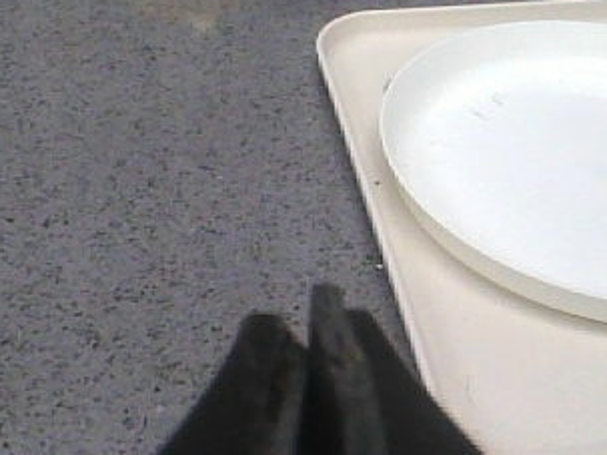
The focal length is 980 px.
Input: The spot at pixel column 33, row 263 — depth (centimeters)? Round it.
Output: 36 cm
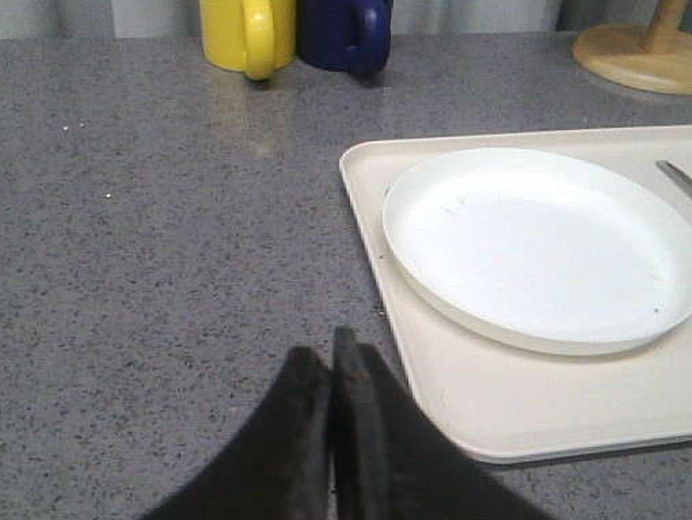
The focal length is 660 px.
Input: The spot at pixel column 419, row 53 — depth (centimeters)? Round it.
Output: 65 cm
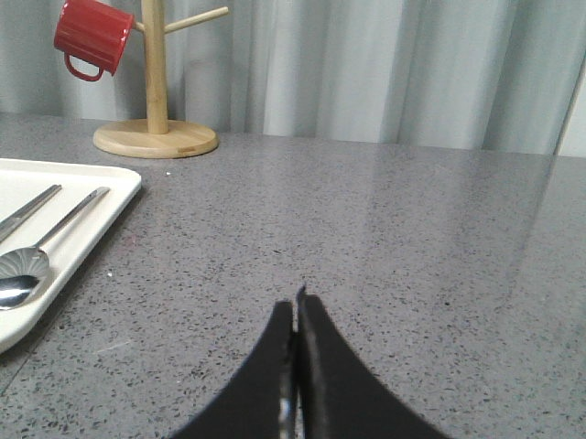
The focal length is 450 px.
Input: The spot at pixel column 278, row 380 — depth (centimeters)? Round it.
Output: 8 cm
